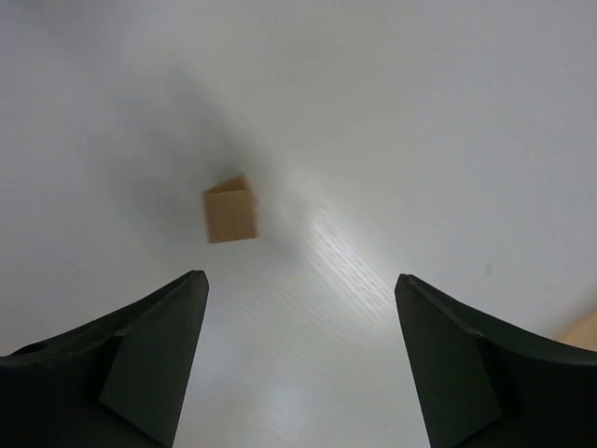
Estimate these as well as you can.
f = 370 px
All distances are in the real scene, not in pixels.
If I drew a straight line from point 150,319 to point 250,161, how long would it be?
Straight line: 25.3 centimeters.

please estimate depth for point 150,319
Maybe 9.4 centimeters.

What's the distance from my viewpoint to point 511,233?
About 36.8 centimeters.

